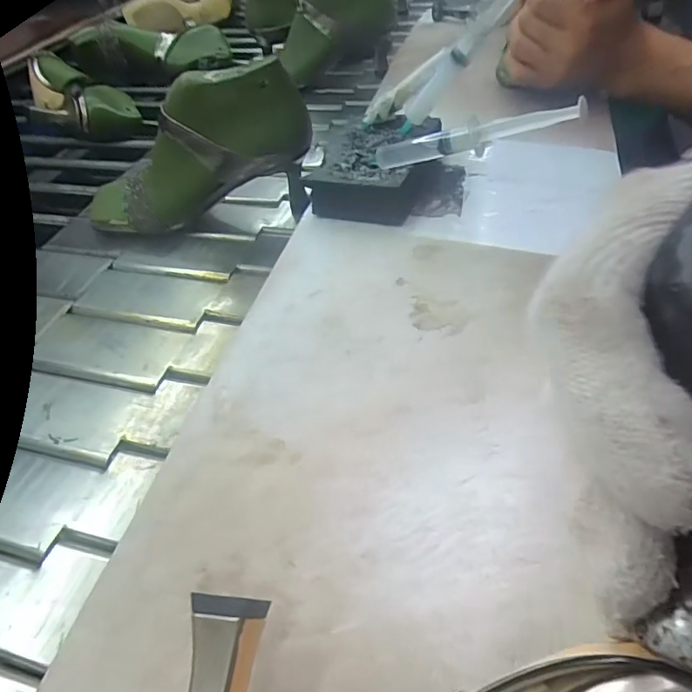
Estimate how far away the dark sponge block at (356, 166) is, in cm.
43.0
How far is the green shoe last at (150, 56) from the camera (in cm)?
85.1
